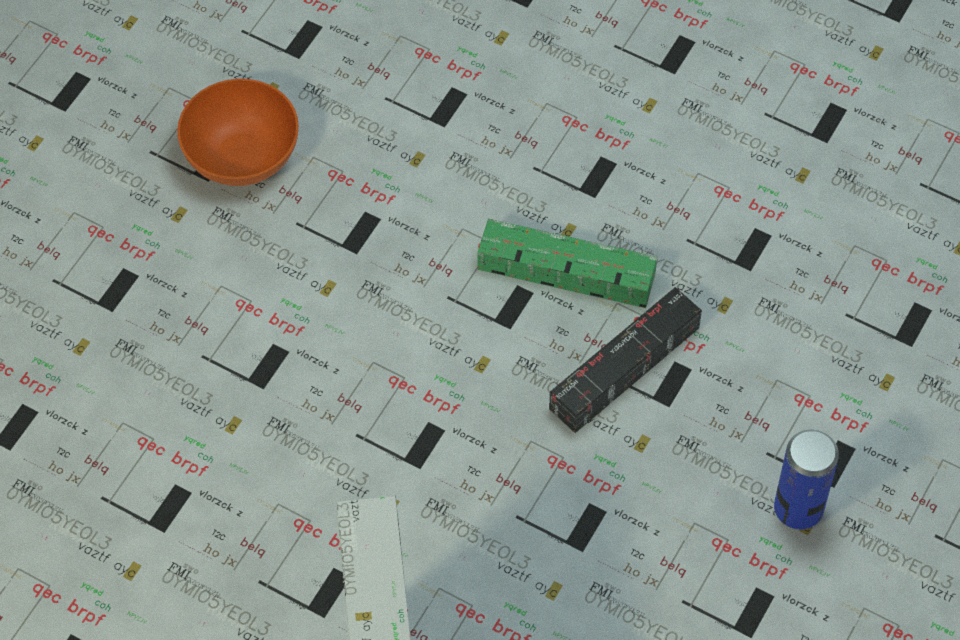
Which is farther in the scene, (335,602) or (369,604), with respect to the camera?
(335,602)

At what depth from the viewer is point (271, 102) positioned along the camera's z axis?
2.870 m

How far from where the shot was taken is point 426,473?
8.763 feet

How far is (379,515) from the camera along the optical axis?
2301 millimetres

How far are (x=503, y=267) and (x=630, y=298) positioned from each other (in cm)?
14.5

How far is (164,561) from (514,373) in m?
0.429

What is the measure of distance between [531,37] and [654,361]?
0.462 m

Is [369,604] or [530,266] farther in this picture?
[530,266]

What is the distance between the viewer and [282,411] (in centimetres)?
270.9

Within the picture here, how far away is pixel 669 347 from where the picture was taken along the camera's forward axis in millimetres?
2728

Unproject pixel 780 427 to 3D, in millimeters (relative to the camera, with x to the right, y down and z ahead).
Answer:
(323, 116, 2697)

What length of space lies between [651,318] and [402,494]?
0.331 metres

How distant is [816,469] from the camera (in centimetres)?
252.2

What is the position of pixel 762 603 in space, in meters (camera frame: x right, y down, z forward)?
(0.292, 0.293, 2.595)

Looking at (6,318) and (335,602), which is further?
(6,318)

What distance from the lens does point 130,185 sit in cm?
285.4

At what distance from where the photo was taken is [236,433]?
269.5 cm
